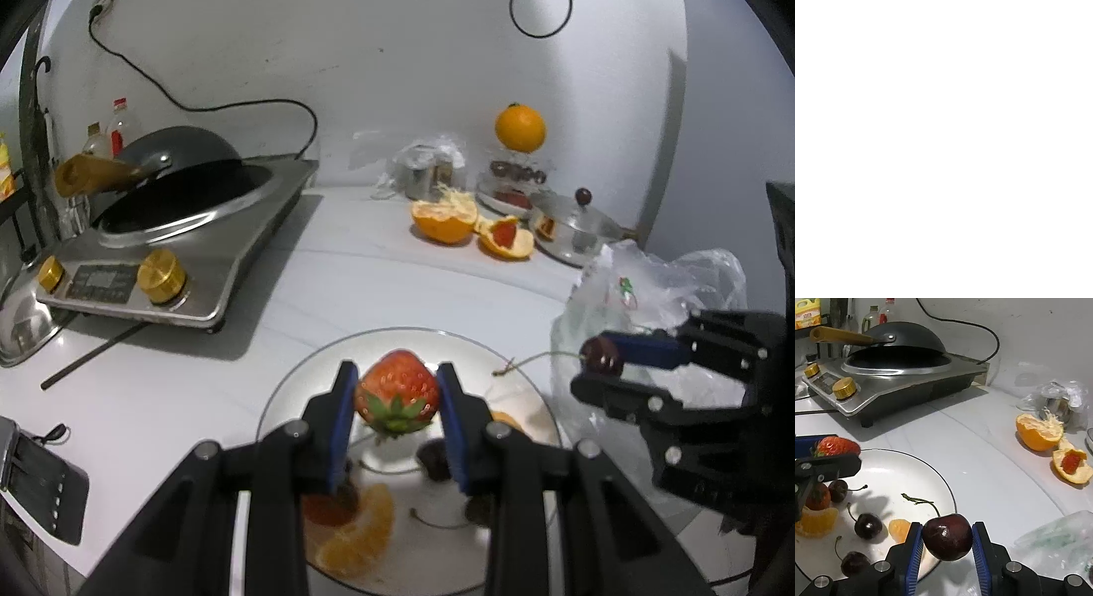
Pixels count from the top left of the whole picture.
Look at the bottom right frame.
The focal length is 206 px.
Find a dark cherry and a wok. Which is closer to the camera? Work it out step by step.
Dark cherry: pixel (947, 537), depth ≈ 10.5 cm
Wok: pixel (913, 336), depth ≈ 43.5 cm
Comparison: 10.5 < 43.5
Answer: dark cherry
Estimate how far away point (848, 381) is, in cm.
27.5
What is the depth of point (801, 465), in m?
0.103
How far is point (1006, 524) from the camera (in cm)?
23.5
